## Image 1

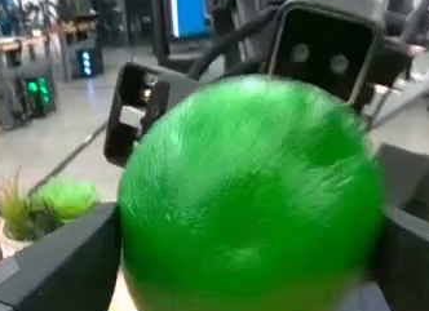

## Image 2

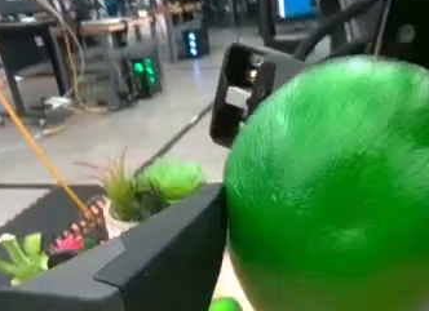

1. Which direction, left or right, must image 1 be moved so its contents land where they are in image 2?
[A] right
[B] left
A
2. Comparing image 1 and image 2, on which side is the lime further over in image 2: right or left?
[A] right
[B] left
A
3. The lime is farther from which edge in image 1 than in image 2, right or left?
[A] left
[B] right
B
